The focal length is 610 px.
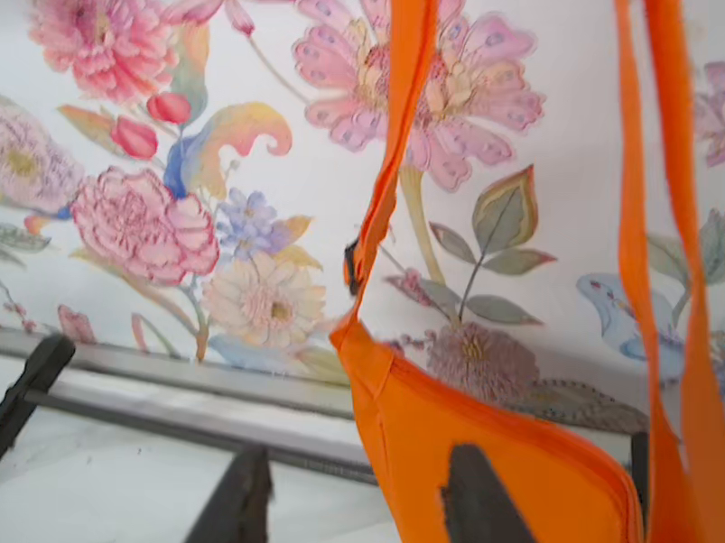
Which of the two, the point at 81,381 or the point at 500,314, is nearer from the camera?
the point at 500,314

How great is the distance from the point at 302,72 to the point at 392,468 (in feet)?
0.78

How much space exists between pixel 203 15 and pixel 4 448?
46.1 centimetres

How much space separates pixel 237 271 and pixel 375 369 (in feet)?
0.66

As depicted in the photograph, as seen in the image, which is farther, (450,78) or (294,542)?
(294,542)

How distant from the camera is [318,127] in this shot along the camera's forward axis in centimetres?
39.5

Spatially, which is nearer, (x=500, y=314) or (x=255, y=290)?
(x=500, y=314)

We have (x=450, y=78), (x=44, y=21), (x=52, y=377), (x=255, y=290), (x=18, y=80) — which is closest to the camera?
(x=450, y=78)

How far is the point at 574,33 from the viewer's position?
0.977 ft

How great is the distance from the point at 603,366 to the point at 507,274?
0.357ft

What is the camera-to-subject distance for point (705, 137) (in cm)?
32.2

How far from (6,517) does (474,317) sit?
1.436 ft

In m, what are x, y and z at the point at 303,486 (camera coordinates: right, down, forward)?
(-0.048, 0.155, 0.529)

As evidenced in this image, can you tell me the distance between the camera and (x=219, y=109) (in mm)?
408

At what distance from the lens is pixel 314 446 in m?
0.55

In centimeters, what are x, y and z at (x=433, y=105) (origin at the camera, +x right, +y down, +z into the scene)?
(4.3, -9.5, 35.5)

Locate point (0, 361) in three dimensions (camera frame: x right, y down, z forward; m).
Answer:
(-0.402, 0.087, 0.698)

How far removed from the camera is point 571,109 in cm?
33.1

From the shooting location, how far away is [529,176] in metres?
0.37

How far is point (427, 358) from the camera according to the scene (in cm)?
53.8

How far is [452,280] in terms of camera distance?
46.3 centimetres

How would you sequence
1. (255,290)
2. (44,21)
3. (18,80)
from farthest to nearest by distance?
(255,290)
(18,80)
(44,21)

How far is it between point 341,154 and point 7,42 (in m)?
0.26
